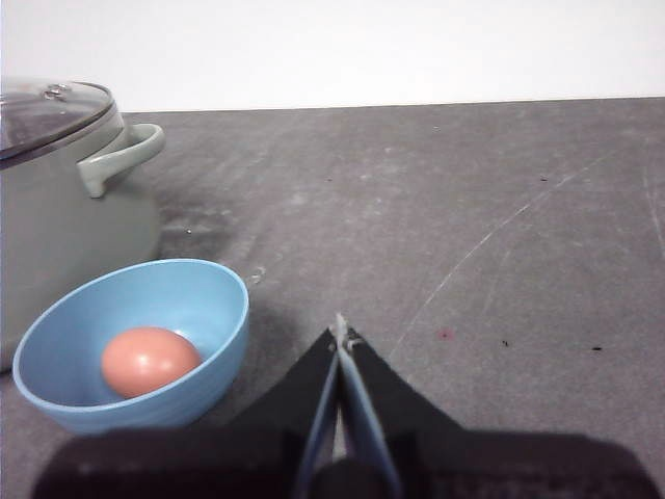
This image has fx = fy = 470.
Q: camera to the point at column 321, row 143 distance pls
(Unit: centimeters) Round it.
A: Maybe 64cm.
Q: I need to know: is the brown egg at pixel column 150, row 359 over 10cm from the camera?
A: Yes.
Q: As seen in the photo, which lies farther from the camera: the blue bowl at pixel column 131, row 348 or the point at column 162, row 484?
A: Looks like the blue bowl at pixel column 131, row 348.
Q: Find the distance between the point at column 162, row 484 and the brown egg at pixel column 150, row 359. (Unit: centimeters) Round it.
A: ~23cm
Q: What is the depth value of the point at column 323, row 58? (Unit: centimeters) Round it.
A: Somewhere near 75cm.
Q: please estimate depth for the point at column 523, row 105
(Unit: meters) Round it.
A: The point at column 523, row 105 sits about 0.71m away.
